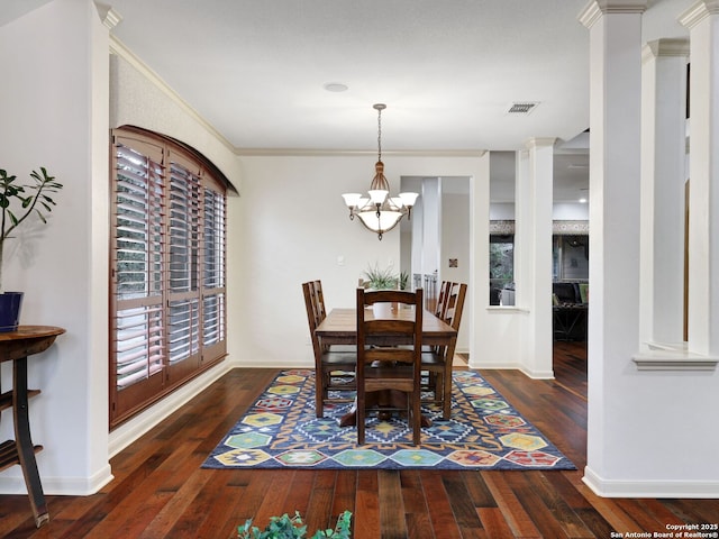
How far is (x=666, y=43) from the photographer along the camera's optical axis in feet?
9.45

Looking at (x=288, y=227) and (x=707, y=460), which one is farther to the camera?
(x=288, y=227)

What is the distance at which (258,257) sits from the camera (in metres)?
5.58

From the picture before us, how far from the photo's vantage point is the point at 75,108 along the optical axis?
95.5 inches

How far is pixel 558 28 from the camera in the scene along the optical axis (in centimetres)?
271

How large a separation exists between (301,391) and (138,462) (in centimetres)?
181

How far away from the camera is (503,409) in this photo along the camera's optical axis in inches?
154

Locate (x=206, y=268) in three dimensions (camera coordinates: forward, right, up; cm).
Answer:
(487, -156, 1)

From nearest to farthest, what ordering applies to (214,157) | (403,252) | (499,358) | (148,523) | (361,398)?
(148,523) → (361,398) → (214,157) → (499,358) → (403,252)

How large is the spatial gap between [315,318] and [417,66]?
2.01 m

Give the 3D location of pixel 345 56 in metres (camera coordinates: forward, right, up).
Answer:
(3.08, -0.09, 1.37)

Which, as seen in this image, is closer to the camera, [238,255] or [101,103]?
[101,103]

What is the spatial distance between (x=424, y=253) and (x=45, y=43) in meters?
6.43

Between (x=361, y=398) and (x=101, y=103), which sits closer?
(x=101, y=103)

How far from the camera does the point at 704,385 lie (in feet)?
7.91

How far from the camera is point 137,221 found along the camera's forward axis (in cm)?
324

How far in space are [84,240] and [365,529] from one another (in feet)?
6.39

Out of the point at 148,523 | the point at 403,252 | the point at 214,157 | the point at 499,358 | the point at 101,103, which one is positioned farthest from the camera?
the point at 403,252

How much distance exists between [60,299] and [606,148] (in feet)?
9.42

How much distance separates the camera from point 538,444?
3123mm

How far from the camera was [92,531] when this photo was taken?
2062 mm

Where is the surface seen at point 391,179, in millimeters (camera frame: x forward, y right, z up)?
(5582, 374, 1056)

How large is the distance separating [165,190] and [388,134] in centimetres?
223
